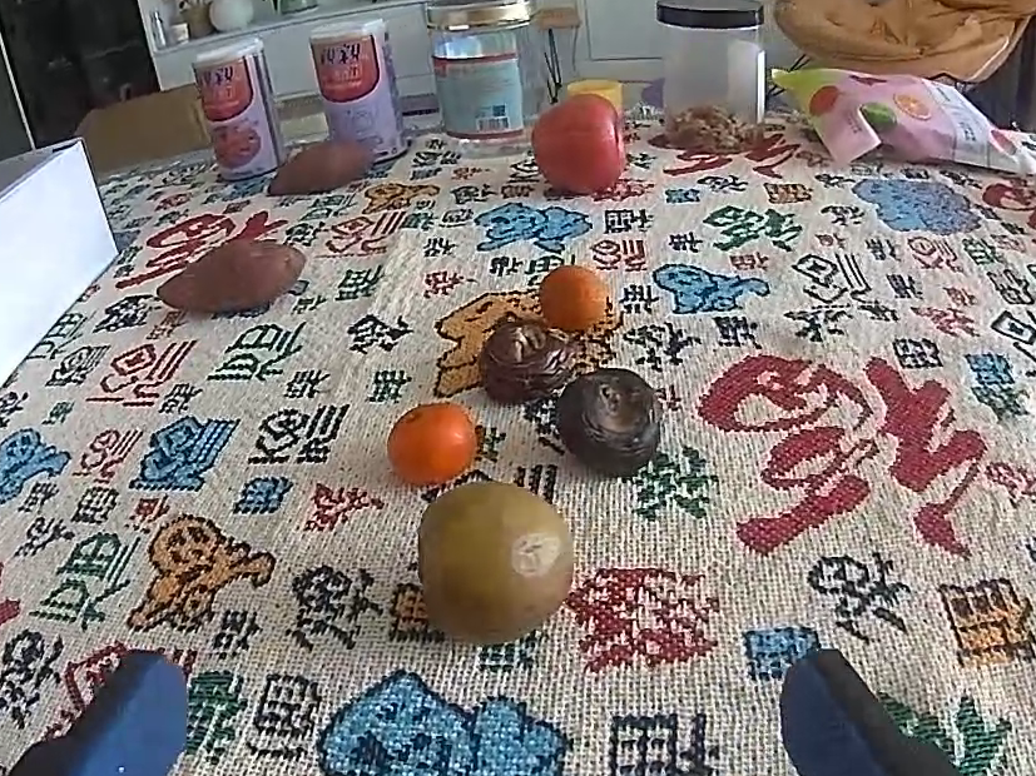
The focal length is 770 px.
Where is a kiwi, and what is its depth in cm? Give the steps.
Location: (491, 545)
Edge pixels: (496, 483), (496, 642)
Span in the image = 642 − 483 = 159 px
Real span ≈ 4.6 cm
Depth = focal length × real span ÷ span in the image = 770 × 4.6 ÷ 159 = 22.3 cm
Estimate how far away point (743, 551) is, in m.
0.249
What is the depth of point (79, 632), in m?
0.255
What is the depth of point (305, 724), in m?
0.218
